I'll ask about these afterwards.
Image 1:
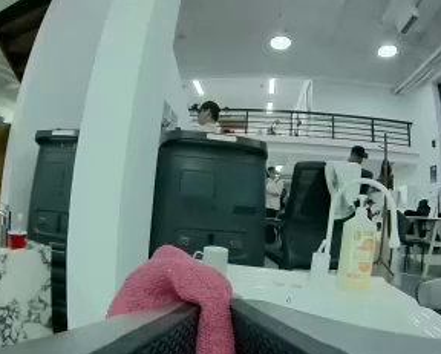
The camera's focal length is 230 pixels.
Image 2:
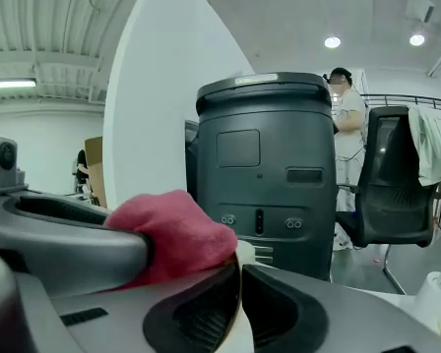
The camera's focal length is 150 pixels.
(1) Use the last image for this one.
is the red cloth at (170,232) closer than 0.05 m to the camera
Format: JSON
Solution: {"result": false}
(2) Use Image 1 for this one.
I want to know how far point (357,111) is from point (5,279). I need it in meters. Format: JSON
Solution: {"result_m": 7.30}
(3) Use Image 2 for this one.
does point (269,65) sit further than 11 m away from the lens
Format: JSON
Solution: {"result": false}
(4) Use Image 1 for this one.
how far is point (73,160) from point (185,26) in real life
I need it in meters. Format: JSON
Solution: {"result_m": 5.71}
